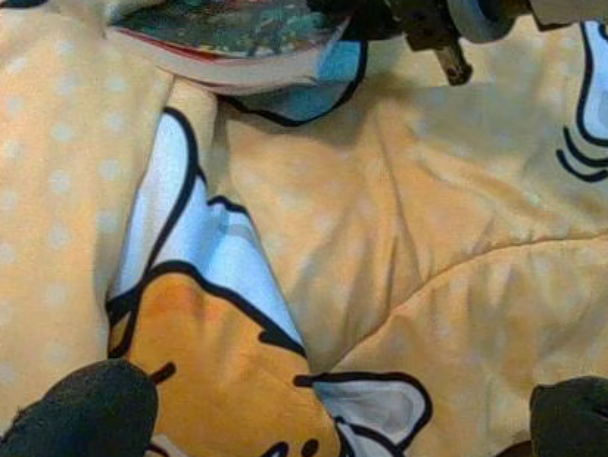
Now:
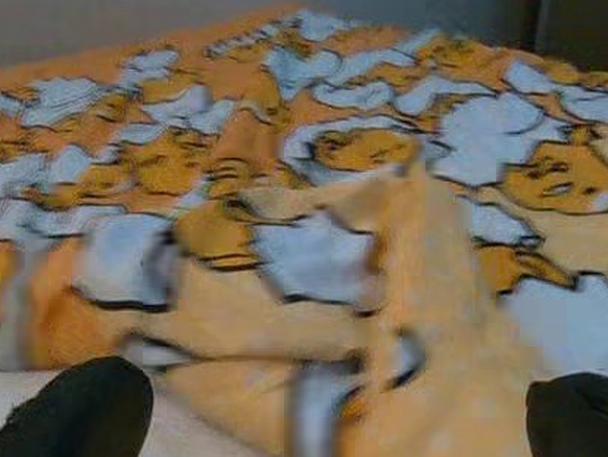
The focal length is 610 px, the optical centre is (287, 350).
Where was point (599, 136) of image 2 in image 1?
out of view
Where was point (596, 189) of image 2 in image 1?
out of view
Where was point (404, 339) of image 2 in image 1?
out of view
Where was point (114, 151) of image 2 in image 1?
out of view
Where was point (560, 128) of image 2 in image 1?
out of view
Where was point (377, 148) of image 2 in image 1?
out of view
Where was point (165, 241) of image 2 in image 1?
out of view
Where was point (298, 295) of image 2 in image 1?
out of view
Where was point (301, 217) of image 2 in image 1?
out of view
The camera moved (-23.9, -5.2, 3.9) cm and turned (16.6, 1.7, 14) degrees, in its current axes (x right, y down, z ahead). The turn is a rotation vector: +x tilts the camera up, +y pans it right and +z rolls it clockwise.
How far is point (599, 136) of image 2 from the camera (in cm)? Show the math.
Match in image 1: out of view, so can't triangulate
Depth ≈ 61.2 cm
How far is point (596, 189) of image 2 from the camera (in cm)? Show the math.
Match in image 1: out of view, so can't triangulate
Depth ≈ 53.9 cm
